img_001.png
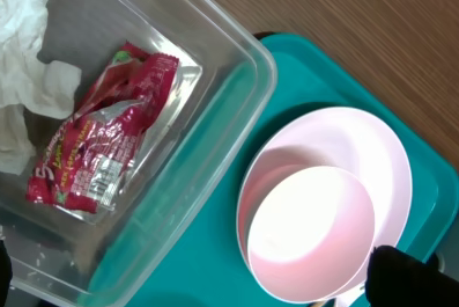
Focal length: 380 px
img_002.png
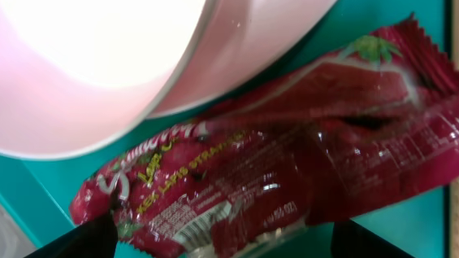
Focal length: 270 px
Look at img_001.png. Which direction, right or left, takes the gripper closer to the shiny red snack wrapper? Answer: left
